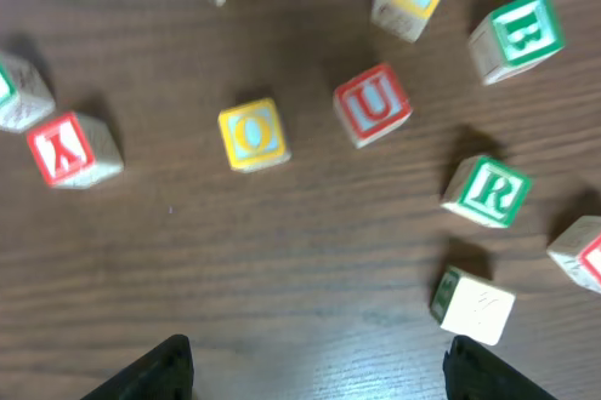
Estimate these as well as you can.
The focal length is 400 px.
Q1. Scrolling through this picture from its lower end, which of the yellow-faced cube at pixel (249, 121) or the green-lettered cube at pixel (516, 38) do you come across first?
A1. the yellow-faced cube

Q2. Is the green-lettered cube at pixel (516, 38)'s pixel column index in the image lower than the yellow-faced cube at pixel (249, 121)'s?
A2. no

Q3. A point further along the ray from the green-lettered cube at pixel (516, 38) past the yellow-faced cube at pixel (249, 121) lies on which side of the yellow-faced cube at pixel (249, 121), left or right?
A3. left

